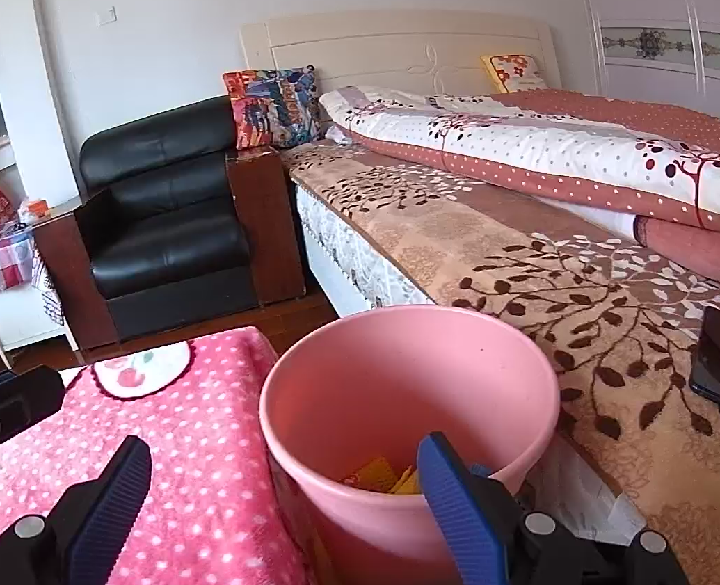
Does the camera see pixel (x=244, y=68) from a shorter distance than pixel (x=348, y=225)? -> No.
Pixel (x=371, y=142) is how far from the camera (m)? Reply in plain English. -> The camera is 1.28 m from pixel (x=371, y=142).
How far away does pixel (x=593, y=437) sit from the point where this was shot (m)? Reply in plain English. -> About 0.29 m.
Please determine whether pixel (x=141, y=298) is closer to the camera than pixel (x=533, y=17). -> Yes.
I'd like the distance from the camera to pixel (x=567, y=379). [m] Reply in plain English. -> About 0.34 m.
